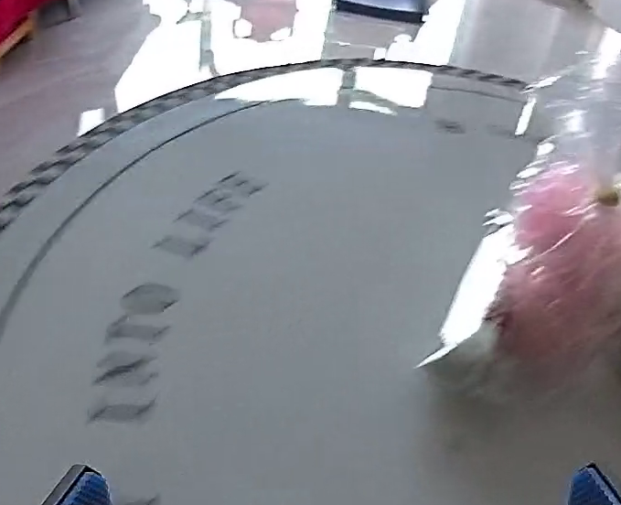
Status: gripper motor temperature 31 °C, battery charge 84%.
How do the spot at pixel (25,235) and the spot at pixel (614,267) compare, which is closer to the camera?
the spot at pixel (614,267)
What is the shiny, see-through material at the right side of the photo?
Clear plastic wrapping
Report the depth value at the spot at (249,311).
10.8in
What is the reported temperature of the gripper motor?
31 °C
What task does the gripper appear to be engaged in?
Approaching an item on a table
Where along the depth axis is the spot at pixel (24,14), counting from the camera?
55.1in
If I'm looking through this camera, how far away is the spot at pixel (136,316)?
10.3in
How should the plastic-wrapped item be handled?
Grip it gently so that the wrapping and its contents are not crushed.
